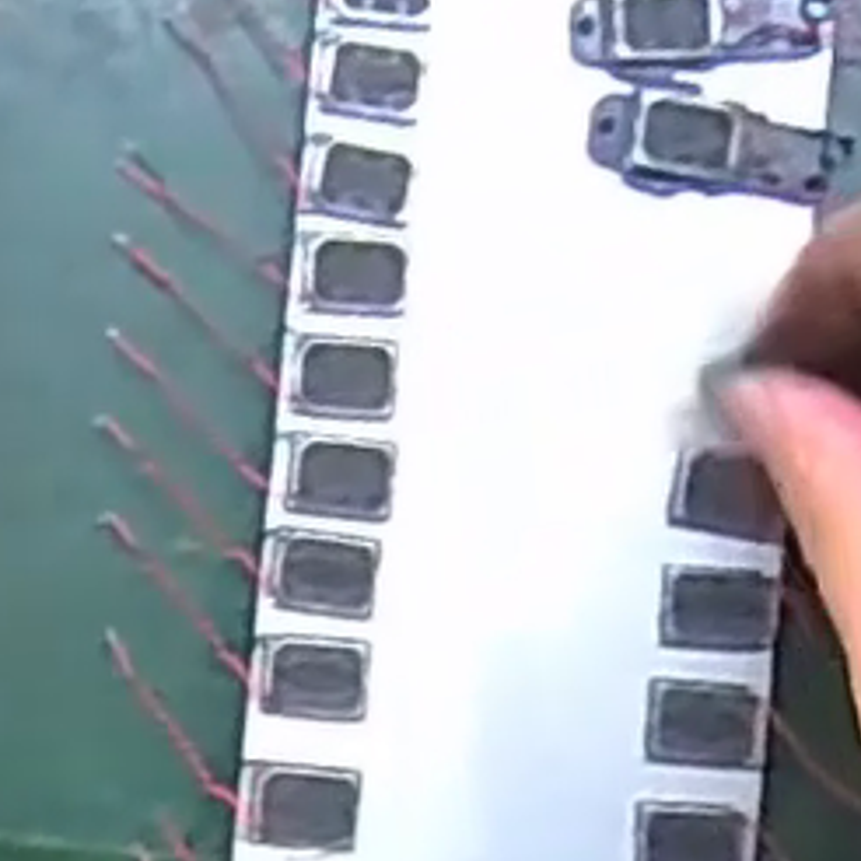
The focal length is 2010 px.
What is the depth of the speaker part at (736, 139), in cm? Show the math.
Opposite edges: (587, 128), (837, 171)
Actual span: about 3.9 cm
Span in pixels = sqrt((837 - 587)^2 + (171 - 128)^2) = 254 px
Depth = focal length * actual span / span in pixels = 2010 * 3.9 / 254 = 30.9 cm
